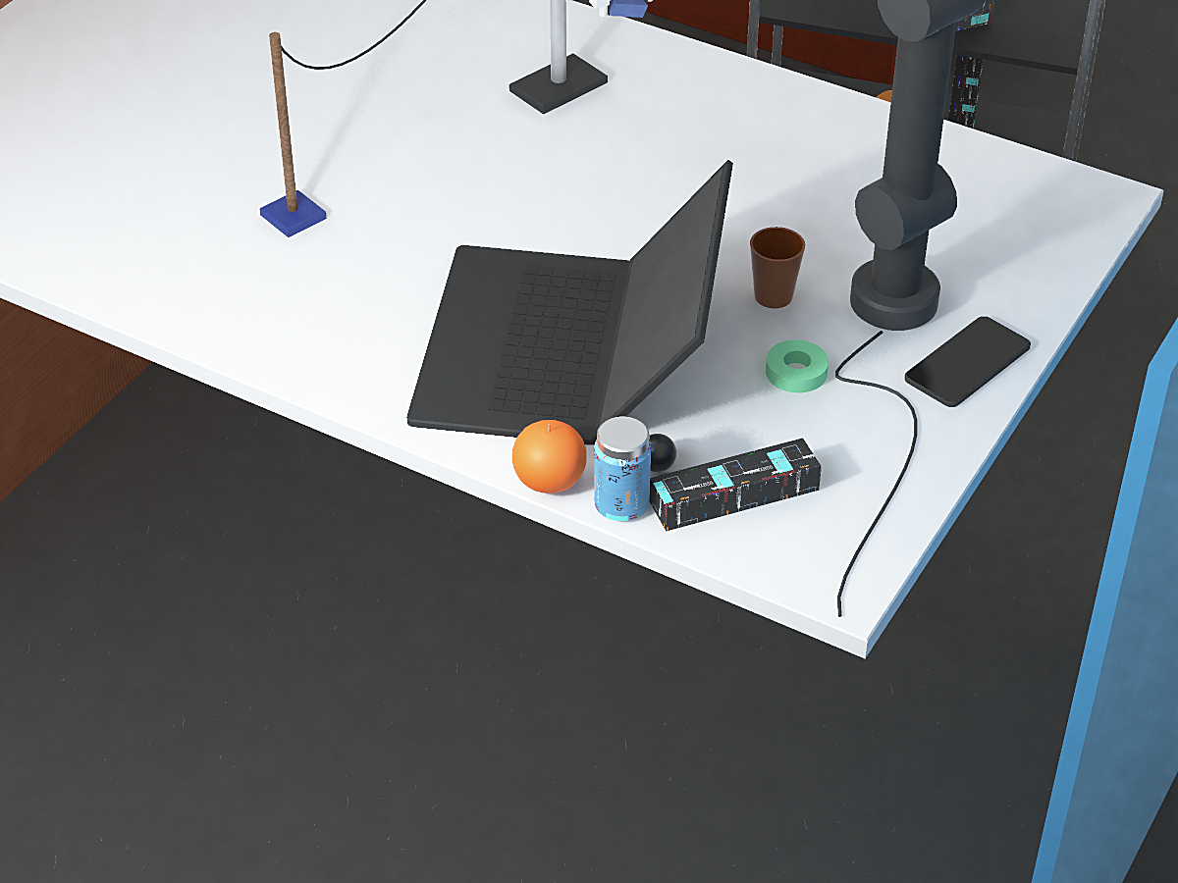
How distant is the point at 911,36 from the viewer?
2484 mm

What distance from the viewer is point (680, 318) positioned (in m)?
2.558

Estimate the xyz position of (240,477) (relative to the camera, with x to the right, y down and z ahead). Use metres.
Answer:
(-0.558, 0.057, 3.715)

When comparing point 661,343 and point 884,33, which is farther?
point 884,33

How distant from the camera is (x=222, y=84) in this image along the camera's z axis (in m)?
3.120

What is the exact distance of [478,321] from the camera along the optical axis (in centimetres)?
274.7

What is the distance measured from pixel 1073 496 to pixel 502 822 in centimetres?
110.1

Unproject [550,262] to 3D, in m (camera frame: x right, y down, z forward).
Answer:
(-0.047, -0.218, 2.828)

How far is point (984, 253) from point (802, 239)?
0.851 feet

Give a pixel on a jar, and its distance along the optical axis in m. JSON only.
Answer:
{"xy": [622, 469], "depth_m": 2.461}

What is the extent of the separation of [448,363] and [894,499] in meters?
0.542

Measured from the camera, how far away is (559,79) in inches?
121.94

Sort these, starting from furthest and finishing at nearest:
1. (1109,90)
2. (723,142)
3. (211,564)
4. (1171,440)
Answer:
(1109,90)
(211,564)
(723,142)
(1171,440)

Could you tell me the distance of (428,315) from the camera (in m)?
2.773

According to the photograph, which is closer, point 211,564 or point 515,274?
point 515,274

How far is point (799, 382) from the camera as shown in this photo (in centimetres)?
266.4

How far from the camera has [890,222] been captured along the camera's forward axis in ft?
8.707

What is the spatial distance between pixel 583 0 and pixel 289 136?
79.49 inches
